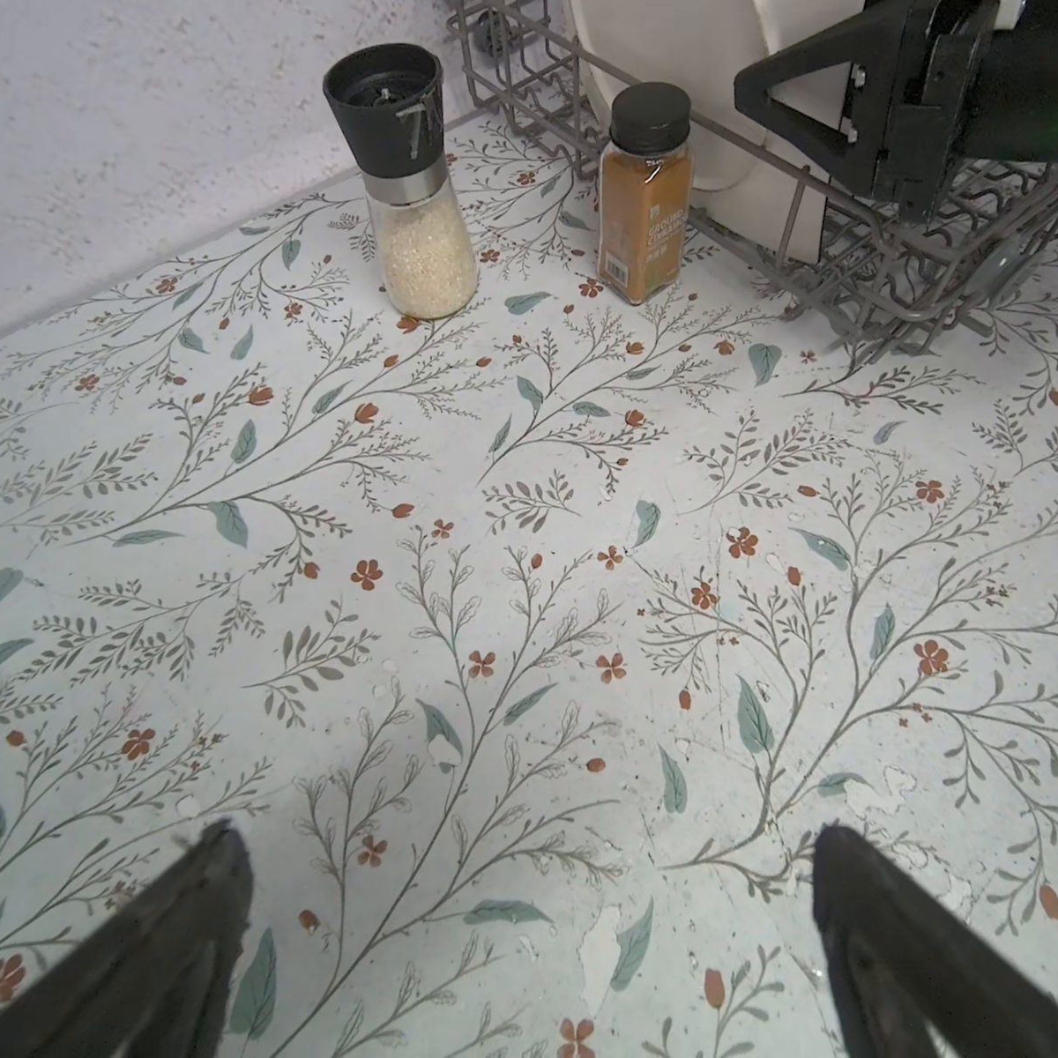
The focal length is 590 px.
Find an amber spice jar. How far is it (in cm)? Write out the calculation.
Pixel: (644, 160)
Edges: (601, 192), (689, 193)
Size in the image = √((689 − 601)² + (193 − 192)²) = 88 px
Actual size ≈ 5.1 cm
Distance from the camera = focal length × actual size / size in the image = 590 × 5.1 / 88 = 34.2 cm
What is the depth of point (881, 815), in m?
0.244
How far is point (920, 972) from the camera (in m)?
0.073
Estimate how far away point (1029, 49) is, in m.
0.212
